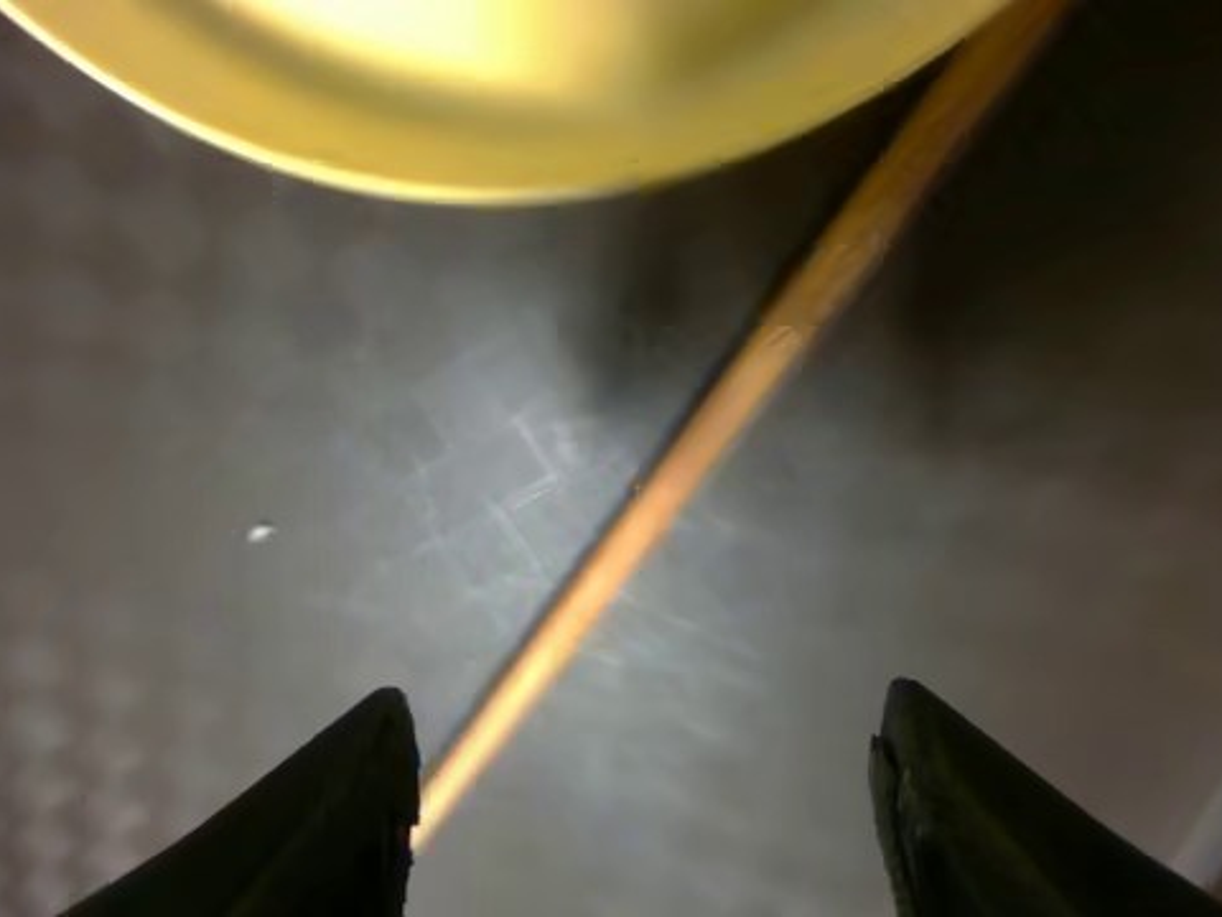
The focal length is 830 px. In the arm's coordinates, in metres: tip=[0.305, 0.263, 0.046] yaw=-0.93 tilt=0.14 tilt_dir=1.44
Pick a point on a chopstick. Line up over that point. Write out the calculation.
Chopstick: at (688, 472)
Going straight down, the gripper lands at: (662, 556)
Gap right in the image: about 0.004 m
Gap up in the image: about 0.016 m
Image right, in the arm's axes = (cos(yaw), sin(yaw)) = (cos(-0.93), sin(-0.93)) = (0.598, -0.802)
Image up, in the arm's axes = (-sin(yaw), cos(yaw)) = (0.802, 0.598)
Move = gap right * image right + gap up * image up = 0.004 * (0.598, -0.802) + 0.016 * (0.802, 0.598) = (0.015, 0.006) m
Target = tip + move = (0.305, 0.263) + (0.015, 0.006) = (0.320, 0.269) m
Distance to move = sqrt(0.015^2 + 0.006^2) = 0.016 m
Lined up to begin with (within 0.02 m)? 0.016 < 0.02, so yes
